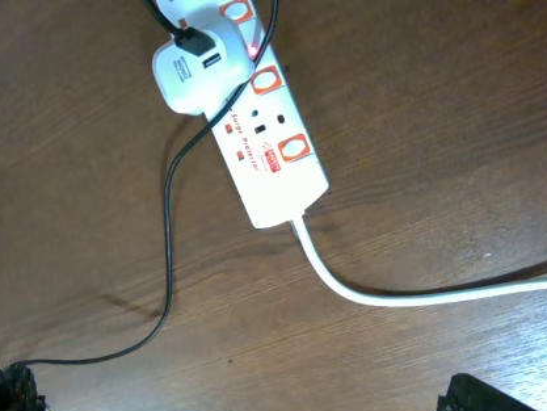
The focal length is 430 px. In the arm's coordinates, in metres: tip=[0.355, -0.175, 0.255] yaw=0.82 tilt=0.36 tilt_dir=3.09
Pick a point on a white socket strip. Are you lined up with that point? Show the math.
White socket strip: at (264, 139)
Spot straight below the gripper: (322, 229)
Offset right in the image ~ -0.044 m
Offset up in the image ~ 0.071 m
Image right, in the arm's axes = (cos(yaw), sin(yaw)) = (cos(0.82), sin(0.82)) = (0.682, 0.731)
Image up, in the arm's axes = (-sin(yaw), cos(yaw)) = (-0.731, 0.682)
Move = offset right * image right + offset up * image up = -0.044 * (0.682, 0.731) + 0.071 * (-0.731, 0.682) = (-0.082, 0.016) m
New position = tip + move = (0.355, -0.175) + (-0.082, 0.016) = (0.273, -0.159) m
Distance to move = sqrt((-0.082)**2 + 0.016**2) = 0.084 m
Lined up (within 0.02 m)? 0.084 >= 0.02, so no
